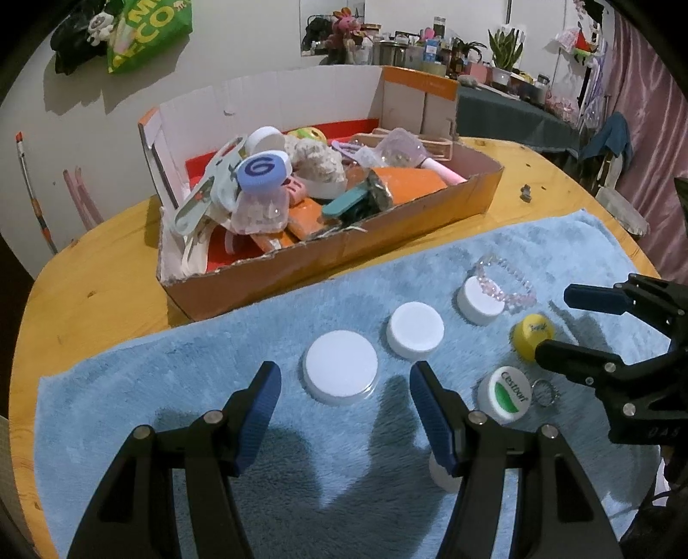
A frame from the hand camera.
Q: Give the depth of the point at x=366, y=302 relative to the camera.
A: Approximately 158 millimetres.
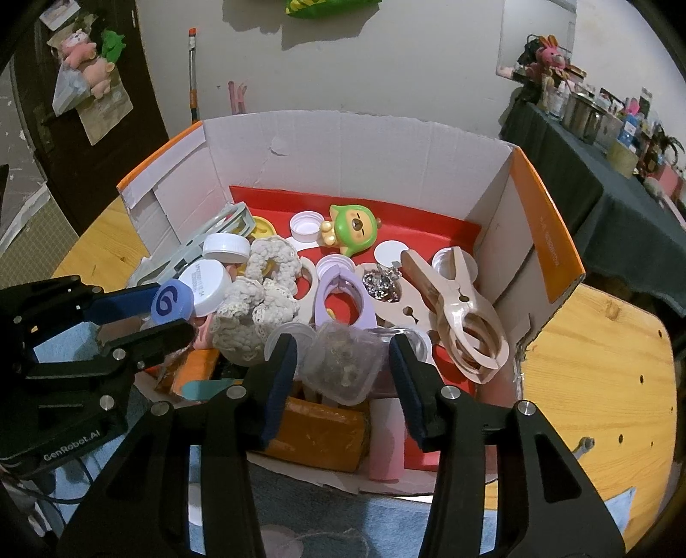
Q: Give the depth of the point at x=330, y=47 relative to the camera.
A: Approximately 738 millimetres.
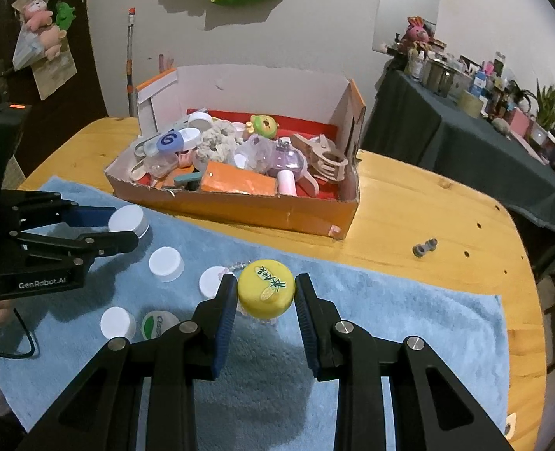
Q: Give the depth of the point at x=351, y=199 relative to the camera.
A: Approximately 227 millimetres.
